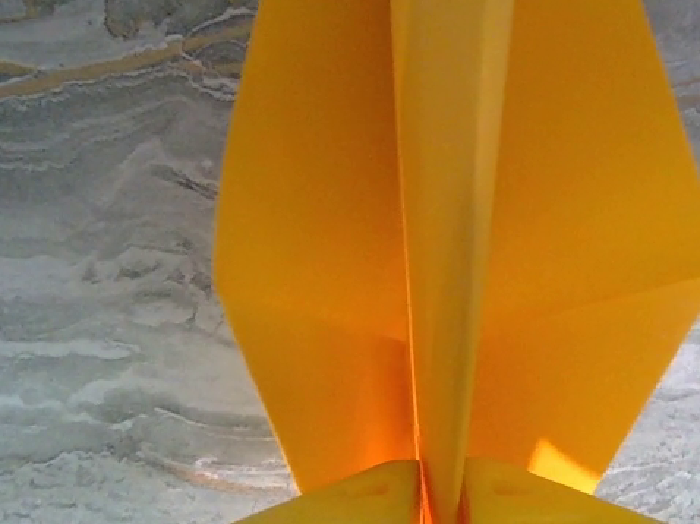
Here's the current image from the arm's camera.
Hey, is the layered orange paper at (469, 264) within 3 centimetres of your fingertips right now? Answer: No
